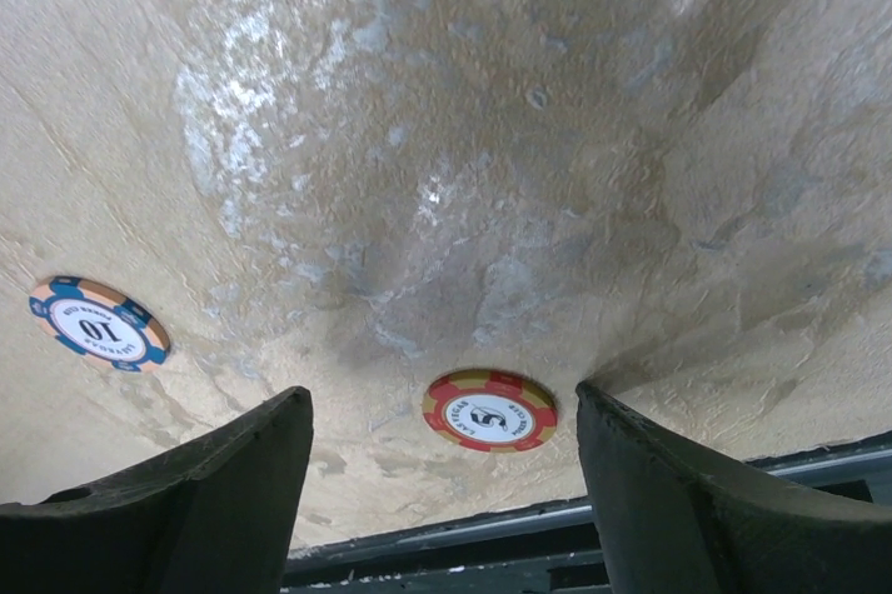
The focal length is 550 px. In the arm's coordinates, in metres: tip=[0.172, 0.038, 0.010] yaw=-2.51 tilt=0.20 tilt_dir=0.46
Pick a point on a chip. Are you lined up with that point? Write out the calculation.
Chip: at (103, 325)
Where the gripper would land: (448, 383)
Error right in the image ≈ -0.103 m
Error up in the image ≈ 0.007 m
Image right, in the arm's axes = (cos(yaw), sin(yaw)) = (cos(-2.51), sin(-2.51)) = (-0.807, -0.590)
Image up, in the arm's axes = (-sin(yaw), cos(yaw)) = (0.590, -0.807)
Move = error right * image right + error up * image up = -0.103 * (-0.807, -0.590) + 0.007 * (0.590, -0.807) = (0.087, 0.055) m
Target = tip + move = (0.172, 0.038) + (0.087, 0.055) = (0.259, 0.093) m
Distance to move = sqrt(0.087^2 + 0.055^2) = 0.103 m
Lined up (within 0.02 m)? 0.103 >= 0.02, so no
